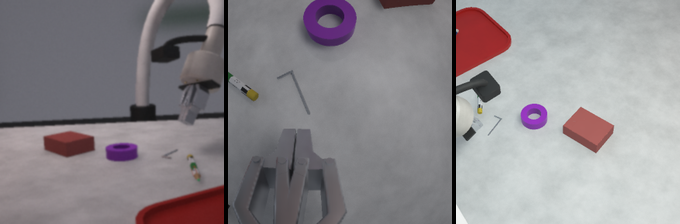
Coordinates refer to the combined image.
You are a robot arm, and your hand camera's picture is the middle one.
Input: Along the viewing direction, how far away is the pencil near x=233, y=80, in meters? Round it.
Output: Roughly 0.15 meters.
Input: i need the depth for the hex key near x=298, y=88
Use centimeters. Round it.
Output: Roughly 16 centimeters.
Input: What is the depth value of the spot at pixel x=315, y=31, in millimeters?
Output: Roughly 149 millimeters.
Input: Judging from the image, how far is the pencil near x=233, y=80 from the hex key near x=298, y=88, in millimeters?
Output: Roughly 83 millimeters.
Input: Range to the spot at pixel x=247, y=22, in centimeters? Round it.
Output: Roughly 16 centimeters.
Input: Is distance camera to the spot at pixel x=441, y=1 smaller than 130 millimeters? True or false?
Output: False.
